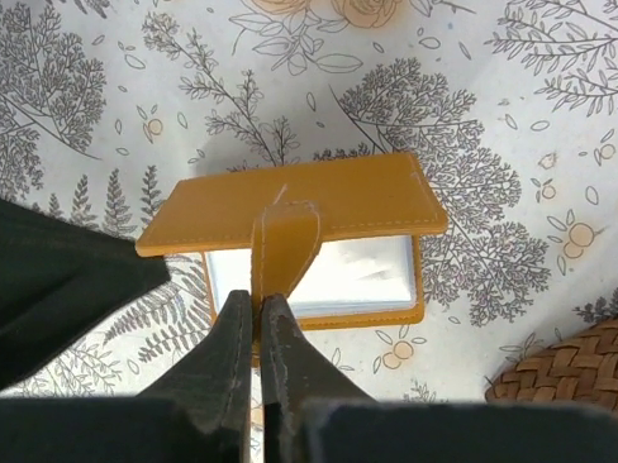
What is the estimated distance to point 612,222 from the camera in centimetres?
25.1

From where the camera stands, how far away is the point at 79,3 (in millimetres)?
254

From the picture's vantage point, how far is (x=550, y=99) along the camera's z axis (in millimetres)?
244

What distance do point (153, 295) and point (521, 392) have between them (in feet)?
0.59

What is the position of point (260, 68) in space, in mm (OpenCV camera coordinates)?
(-23, -75, 252)

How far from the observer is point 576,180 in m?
0.25

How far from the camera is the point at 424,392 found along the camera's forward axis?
0.28m

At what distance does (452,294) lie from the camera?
26.5 centimetres

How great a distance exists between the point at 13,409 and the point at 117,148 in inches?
9.94

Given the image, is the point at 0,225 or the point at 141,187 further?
the point at 141,187

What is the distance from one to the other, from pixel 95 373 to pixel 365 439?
11.65 inches

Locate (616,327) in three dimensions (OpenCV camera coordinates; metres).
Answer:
(0.132, 0.041, 0.247)

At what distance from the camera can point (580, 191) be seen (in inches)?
9.84

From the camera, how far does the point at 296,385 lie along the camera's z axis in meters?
0.08

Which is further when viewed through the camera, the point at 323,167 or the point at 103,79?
the point at 103,79

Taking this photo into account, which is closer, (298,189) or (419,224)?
(419,224)

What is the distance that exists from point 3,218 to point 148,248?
50 mm

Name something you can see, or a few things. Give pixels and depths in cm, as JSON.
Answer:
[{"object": "strap", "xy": [285, 237], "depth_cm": 15.4}]
